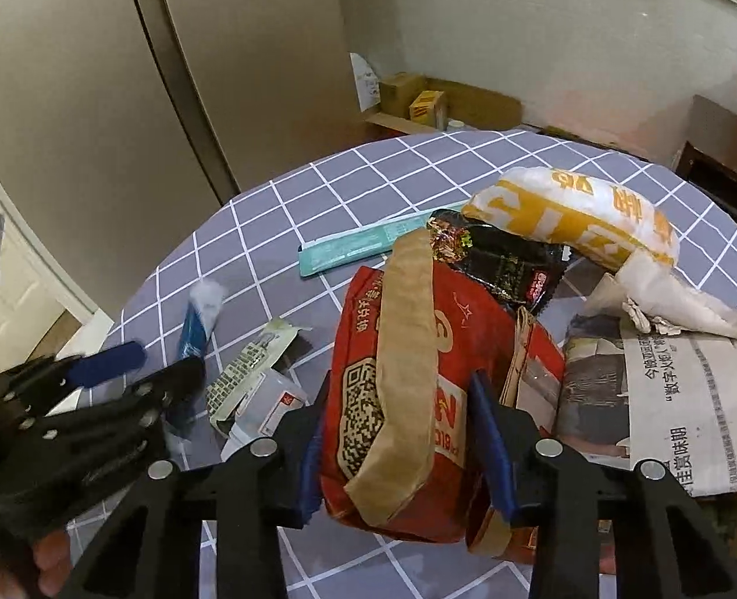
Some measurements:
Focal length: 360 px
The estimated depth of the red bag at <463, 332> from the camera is 0.115m.
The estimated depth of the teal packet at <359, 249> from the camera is 0.214m.
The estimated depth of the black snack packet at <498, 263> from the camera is 0.181m.
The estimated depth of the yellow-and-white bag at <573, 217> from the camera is 0.147m.
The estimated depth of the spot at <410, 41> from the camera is 1.052m.
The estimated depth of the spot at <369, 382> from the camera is 0.095m.
